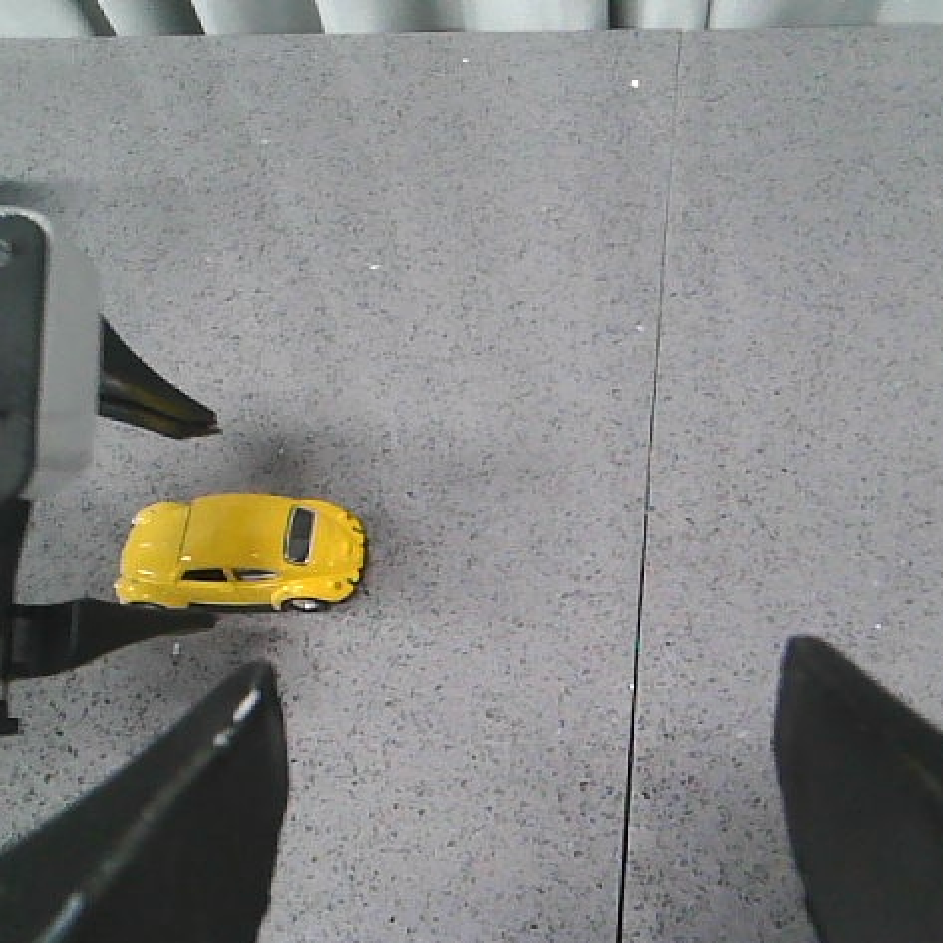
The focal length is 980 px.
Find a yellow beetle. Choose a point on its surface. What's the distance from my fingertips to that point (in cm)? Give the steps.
Where the fingertips would meet: pixel (545, 724), depth ~ 11.7 cm
Yellow beetle: pixel (218, 549), depth ~ 40.5 cm
Ahead = object depth - fingertip depth = 40.5 - 11.7 = 28.8 cm
Right of the fingertips ~ -12.7 cm
Down from the fingertips ~ 0.7 cm
Distance = sqrt(ahead**2 + right**2 + down**2) = sqrt(28.8**2 + (-12.7)**2 + 0.7**2) = 31.5 cm
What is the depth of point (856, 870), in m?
0.092
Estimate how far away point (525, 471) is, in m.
0.453
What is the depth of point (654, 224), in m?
0.526
